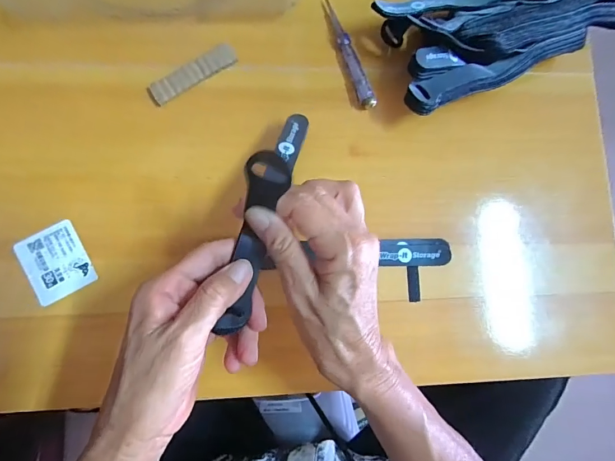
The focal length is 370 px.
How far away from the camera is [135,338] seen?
0.203 meters

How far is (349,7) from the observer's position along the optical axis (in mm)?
368

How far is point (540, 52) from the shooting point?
351 mm

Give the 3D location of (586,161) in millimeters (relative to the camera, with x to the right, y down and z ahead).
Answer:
(275, -68, 362)

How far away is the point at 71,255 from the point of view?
318 mm

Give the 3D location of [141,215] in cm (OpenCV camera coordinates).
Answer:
(-14.8, -1.4, 32.8)

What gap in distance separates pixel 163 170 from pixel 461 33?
293 millimetres

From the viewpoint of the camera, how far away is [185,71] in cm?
34.2

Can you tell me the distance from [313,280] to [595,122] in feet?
1.124

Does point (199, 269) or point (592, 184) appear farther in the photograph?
point (592, 184)

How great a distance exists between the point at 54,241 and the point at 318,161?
9.51 inches

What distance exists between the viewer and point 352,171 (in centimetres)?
34.6

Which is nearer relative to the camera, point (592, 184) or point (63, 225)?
point (63, 225)

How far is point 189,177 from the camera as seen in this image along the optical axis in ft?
1.096

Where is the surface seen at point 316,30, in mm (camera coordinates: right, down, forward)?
(9, -204, 376)

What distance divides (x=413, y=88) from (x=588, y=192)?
205 mm

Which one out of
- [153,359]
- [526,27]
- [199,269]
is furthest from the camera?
[526,27]

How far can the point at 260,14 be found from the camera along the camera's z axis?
0.368m

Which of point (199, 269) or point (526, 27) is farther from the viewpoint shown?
point (526, 27)

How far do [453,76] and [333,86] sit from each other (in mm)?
109

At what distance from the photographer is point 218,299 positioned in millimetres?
215

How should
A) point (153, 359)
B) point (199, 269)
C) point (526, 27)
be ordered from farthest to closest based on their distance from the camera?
point (526, 27) > point (199, 269) > point (153, 359)

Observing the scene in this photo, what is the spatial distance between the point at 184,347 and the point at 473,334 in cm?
27.6
